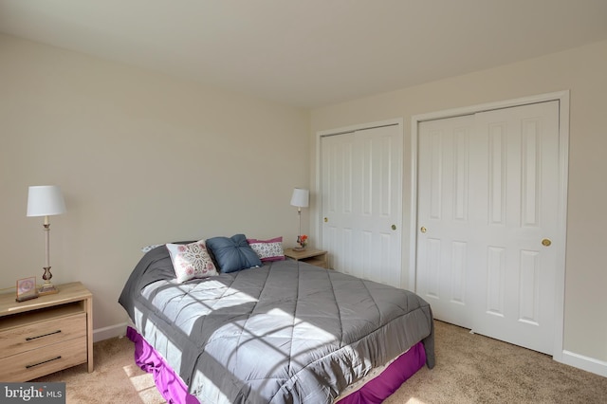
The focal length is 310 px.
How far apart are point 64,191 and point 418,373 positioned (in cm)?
311

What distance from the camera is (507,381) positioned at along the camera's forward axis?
2.22m

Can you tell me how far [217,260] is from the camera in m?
2.90

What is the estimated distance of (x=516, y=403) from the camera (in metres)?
1.98

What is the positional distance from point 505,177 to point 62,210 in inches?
143

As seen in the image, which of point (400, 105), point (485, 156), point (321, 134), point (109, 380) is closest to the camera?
point (109, 380)

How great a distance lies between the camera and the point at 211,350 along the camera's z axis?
1625mm

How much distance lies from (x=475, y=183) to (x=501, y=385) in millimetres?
1695

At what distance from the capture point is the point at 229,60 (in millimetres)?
2676

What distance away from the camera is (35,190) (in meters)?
2.17

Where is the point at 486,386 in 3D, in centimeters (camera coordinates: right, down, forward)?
(127, 128, 215)

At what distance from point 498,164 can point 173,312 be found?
2967mm

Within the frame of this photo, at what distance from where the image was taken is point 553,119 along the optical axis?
100 inches

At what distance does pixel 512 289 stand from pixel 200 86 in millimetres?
3617

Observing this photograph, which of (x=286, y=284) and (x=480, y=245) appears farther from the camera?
(x=480, y=245)

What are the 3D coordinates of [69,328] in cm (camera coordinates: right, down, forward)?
(-164, 89, 218)

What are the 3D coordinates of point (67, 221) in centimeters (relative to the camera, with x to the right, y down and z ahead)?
(-193, 16, 254)

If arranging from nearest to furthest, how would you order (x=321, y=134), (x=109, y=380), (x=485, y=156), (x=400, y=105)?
(x=109, y=380), (x=485, y=156), (x=400, y=105), (x=321, y=134)

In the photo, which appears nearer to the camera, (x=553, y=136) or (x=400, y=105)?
(x=553, y=136)

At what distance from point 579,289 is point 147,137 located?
3.89 metres

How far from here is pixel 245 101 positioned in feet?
12.0

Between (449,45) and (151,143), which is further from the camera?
(151,143)

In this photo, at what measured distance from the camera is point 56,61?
2473 mm
